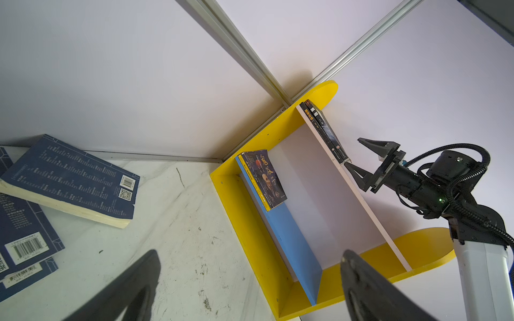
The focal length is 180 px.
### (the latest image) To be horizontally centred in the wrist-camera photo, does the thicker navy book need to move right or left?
right

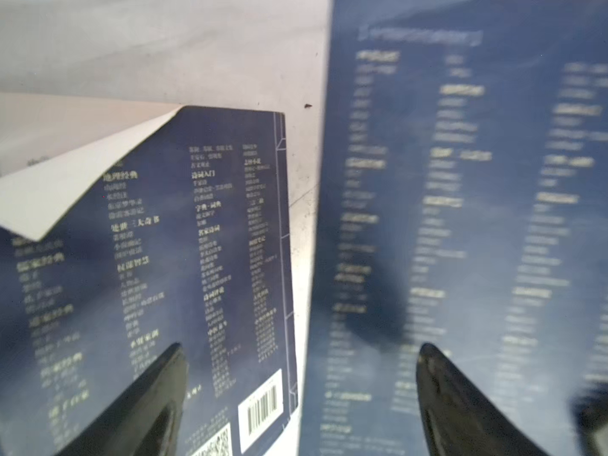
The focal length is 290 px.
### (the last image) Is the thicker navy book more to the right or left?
right

